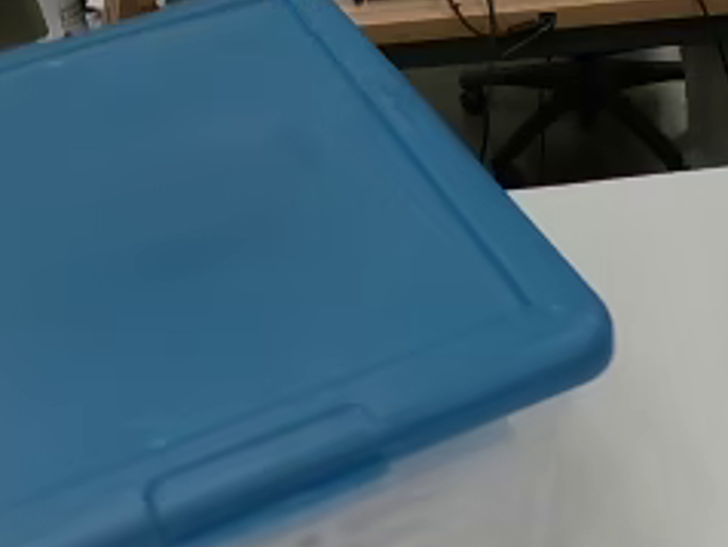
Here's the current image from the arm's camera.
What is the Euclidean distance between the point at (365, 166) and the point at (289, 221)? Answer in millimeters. 51 mm
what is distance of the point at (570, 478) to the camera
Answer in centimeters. 53.8 cm
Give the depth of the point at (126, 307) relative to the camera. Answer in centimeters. 39.6 cm
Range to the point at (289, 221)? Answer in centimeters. 42.6 cm
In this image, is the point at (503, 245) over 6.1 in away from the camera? yep
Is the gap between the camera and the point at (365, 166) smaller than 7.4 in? nope
